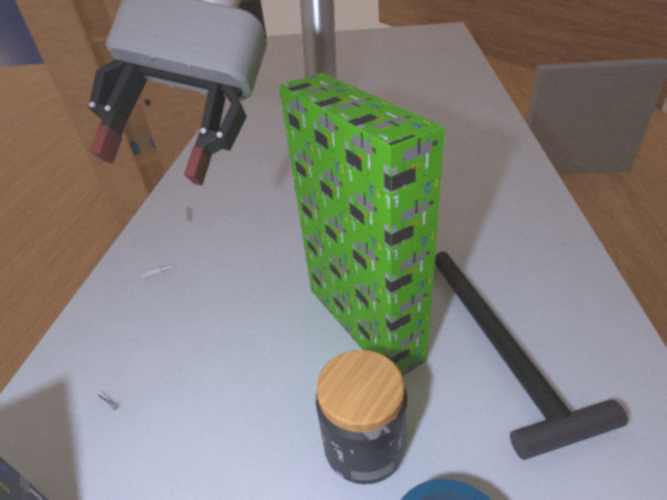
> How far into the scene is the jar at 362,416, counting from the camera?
roughly 363 mm
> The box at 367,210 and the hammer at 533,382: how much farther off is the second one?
roughly 71 mm
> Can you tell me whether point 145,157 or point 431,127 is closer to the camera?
point 431,127
